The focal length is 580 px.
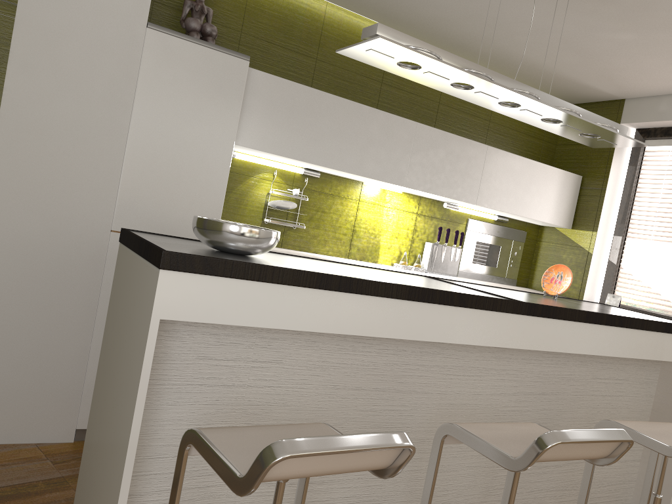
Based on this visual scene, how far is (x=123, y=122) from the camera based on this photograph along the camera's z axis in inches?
110

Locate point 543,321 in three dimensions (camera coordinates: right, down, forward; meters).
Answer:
(0.88, 0.29, 2.45)

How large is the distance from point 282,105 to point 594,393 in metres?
2.30

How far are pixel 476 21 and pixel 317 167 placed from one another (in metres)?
1.29

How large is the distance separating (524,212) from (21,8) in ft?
11.3

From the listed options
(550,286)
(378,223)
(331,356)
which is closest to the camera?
(331,356)

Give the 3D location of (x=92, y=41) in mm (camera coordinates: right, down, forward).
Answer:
(-1120, -972, 2681)

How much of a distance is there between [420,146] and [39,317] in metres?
2.46

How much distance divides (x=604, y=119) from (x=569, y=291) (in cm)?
206

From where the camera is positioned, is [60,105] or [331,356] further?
[60,105]

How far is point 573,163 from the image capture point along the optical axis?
478 cm

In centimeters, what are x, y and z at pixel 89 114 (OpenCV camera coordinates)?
(-115, -64, 272)

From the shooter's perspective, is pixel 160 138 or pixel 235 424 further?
pixel 160 138

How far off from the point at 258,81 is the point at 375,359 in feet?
5.79

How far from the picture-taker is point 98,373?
2.19m

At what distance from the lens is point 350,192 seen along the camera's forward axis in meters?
4.01

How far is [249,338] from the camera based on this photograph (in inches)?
79.5

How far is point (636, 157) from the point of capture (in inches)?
176

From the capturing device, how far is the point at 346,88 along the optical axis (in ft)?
12.8

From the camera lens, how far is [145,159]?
2869mm

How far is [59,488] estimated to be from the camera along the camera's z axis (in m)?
2.43

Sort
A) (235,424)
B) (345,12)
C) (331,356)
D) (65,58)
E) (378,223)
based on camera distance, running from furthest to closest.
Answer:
(378,223) → (345,12) → (65,58) → (331,356) → (235,424)

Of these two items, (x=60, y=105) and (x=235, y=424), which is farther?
(x=60, y=105)
